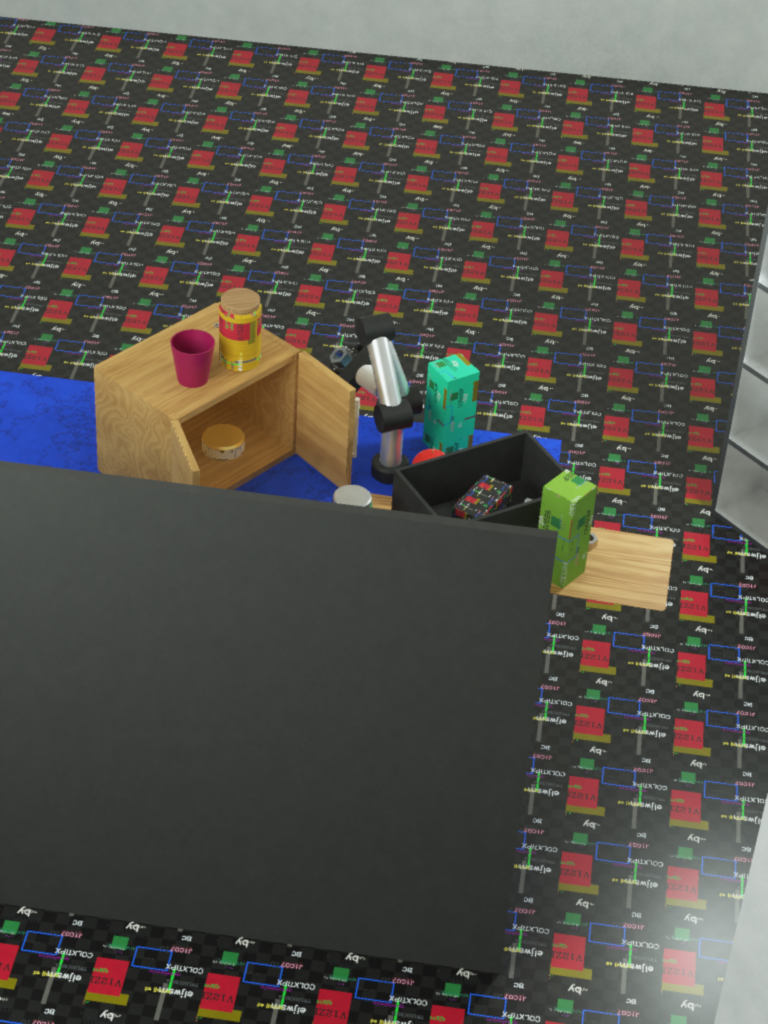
**Question:** Please estimate how far pixel (85, 364) lies from the box at (570, 521).
**Answer:** 6.7 ft

**Question:** Tell me the distance from the viewpoint to pixel (96, 354).
**Answer:** 18.9 ft

**Question:** Need depth of pixel (457, 498) from the camera.
**Answer:** 14.2 ft

**Question:** For this image, determine the depth of pixel (85, 364).
**Answer:** 18.8 ft

**Question:** Pixel (362, 406) vs the nut at (340, 357): how much deeper into the scene is the first?
**Answer:** 3.6 ft

**Question:** What's the depth of the box at (570, 521) in this frame?
**Answer:** 13.3 ft

**Question:** Not the pixel distance, the real one: how far is the cup at (192, 356) from the nut at (340, 357)?
**Answer:** 1.7 ft

**Question:** Camera distance of the cup at (192, 356)?
**Answer:** 13.5 ft

